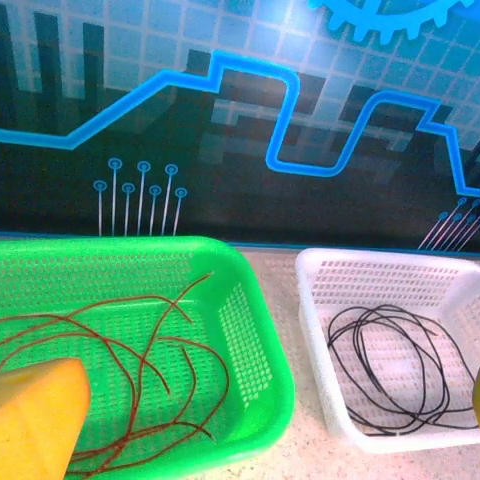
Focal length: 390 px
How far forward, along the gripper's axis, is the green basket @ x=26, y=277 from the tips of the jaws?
About 29.4 cm.
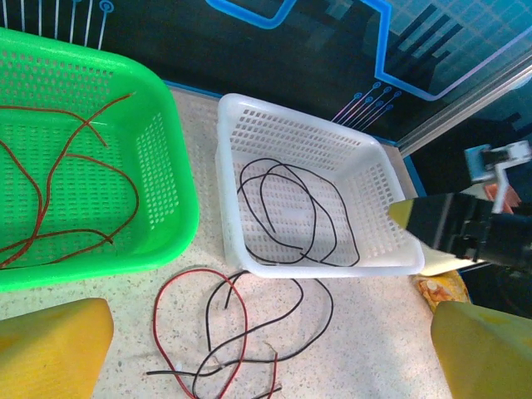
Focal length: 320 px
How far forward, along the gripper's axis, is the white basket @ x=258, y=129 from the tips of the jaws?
About 44.3 cm.
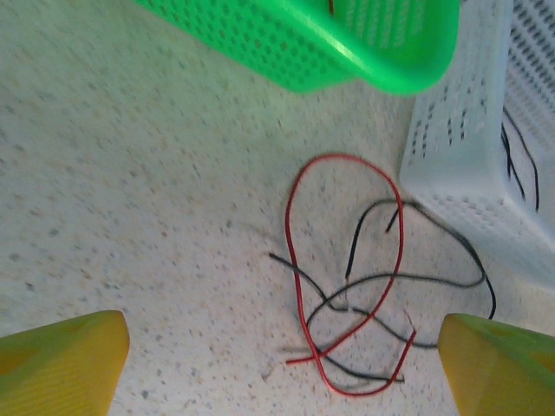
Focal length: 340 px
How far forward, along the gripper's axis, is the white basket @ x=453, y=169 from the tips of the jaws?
About 15.9 cm.
